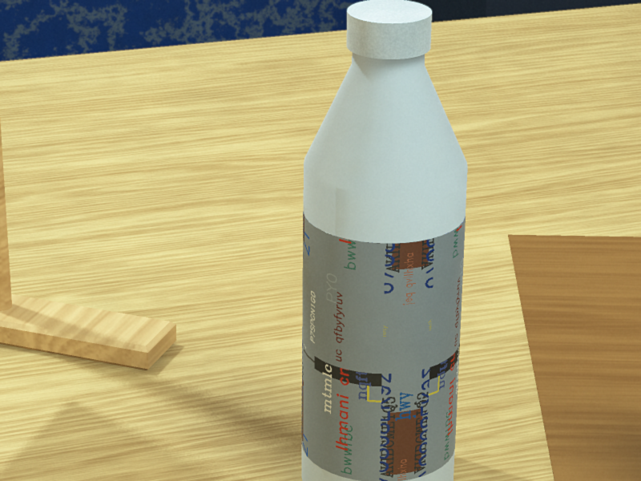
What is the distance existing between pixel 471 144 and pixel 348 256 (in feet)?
1.378

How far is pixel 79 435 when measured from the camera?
2.457 ft

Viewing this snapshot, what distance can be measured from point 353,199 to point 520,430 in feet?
0.528

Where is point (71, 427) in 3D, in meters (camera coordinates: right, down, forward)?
(-0.103, 0.077, 0.755)

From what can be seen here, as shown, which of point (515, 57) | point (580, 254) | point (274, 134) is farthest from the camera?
point (515, 57)

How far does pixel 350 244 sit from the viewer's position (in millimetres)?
653

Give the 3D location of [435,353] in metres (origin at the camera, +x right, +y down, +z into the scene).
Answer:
(0.042, 0.042, 0.675)

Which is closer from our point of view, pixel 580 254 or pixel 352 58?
pixel 352 58

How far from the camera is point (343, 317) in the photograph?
0.666 metres

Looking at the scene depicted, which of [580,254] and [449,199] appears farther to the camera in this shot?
[580,254]

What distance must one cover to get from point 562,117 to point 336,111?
47.6 centimetres

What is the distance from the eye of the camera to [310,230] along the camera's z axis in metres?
0.667

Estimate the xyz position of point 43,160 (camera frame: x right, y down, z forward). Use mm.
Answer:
(-156, -45, 1033)

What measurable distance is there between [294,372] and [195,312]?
76 mm

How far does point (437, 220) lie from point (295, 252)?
0.272 metres

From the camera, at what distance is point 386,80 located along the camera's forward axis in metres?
0.643

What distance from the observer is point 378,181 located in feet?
2.108

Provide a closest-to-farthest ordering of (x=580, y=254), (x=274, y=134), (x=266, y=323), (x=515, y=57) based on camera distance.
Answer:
1. (x=266, y=323)
2. (x=580, y=254)
3. (x=274, y=134)
4. (x=515, y=57)

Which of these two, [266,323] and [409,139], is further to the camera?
[266,323]

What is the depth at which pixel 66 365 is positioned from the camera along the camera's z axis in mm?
806

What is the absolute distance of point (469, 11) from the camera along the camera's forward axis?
9.270 feet

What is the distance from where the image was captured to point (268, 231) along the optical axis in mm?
944

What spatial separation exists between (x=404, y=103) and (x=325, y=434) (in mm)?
133
